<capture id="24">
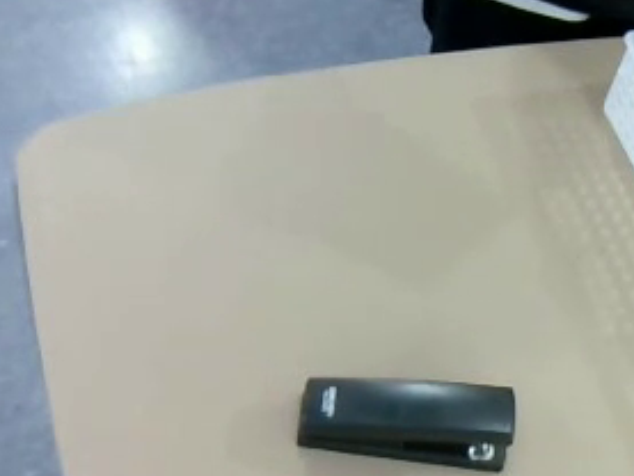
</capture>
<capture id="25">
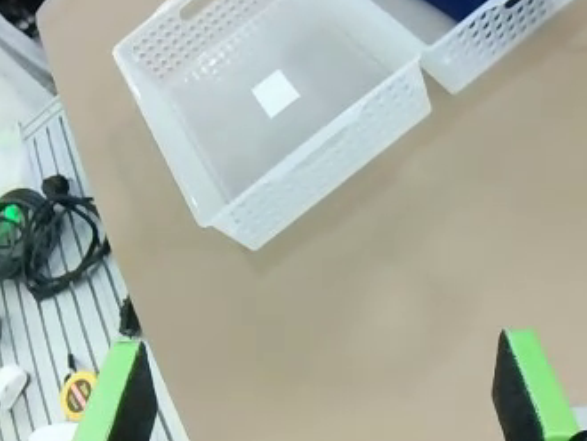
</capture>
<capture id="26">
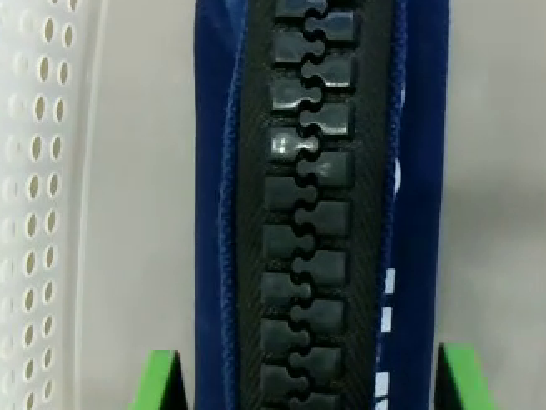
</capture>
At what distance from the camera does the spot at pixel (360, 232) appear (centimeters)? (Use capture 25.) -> 50.5
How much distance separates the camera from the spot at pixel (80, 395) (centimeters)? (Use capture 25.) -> 67.5
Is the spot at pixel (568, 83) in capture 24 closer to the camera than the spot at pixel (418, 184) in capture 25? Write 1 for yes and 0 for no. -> 0
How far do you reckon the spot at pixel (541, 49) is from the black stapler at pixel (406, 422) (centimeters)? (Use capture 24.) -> 34.9
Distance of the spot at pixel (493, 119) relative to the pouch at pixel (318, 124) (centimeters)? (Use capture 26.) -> 10.5
